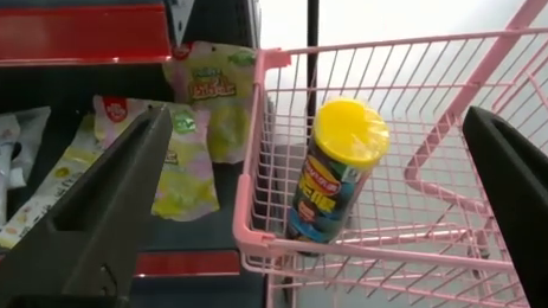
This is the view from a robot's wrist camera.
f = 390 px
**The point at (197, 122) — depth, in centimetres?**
~51.6 cm

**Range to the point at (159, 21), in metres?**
~0.274 m

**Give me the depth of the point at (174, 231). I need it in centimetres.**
~62.6 cm

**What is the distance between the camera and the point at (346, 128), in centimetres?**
~34.0 cm

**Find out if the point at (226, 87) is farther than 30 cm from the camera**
yes

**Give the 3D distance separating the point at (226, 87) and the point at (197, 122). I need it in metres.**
~0.129 m

